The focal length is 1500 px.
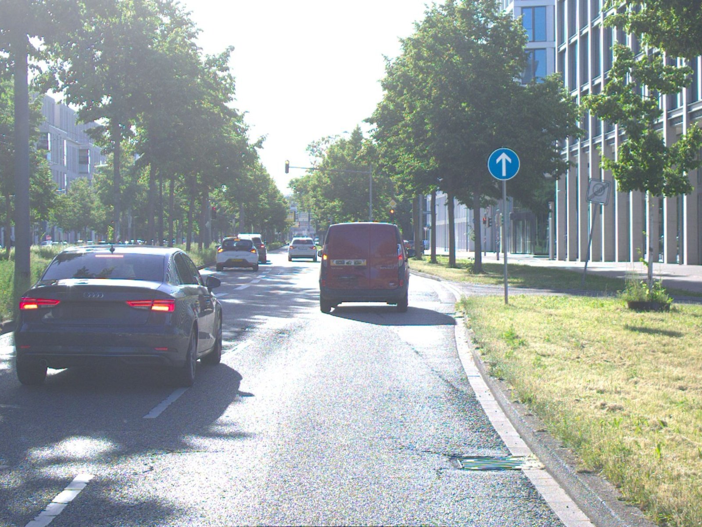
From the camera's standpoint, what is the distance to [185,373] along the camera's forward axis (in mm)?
14127

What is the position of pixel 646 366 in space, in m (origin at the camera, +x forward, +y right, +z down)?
(16.63, 3.26, 1.12)

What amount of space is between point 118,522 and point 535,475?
317 cm

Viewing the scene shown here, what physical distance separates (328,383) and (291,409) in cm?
228

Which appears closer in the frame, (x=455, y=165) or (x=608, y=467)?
(x=608, y=467)

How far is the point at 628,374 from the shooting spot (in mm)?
15206

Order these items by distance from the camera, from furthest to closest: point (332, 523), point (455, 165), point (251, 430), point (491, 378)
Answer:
point (455, 165)
point (491, 378)
point (251, 430)
point (332, 523)

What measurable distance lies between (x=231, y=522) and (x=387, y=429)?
4056 millimetres

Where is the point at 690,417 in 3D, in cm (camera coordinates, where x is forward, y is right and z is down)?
(1126, 253, 114)

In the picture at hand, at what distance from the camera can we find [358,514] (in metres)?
8.35

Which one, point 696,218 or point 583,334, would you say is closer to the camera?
point 583,334

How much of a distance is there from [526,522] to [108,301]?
6.28m

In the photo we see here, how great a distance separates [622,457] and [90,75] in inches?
1473

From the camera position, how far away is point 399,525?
810 cm

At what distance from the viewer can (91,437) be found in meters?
11.2

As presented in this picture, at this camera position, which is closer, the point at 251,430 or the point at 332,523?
the point at 332,523

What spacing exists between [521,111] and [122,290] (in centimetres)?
4103

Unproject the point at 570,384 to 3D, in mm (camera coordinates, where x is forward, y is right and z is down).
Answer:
(13744, 1998, 1091)

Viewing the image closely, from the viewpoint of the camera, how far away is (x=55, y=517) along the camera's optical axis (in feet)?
26.6

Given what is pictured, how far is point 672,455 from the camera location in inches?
363

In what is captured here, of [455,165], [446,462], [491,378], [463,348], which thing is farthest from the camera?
[455,165]

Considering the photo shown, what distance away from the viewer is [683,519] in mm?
7375

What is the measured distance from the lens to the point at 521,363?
1578cm
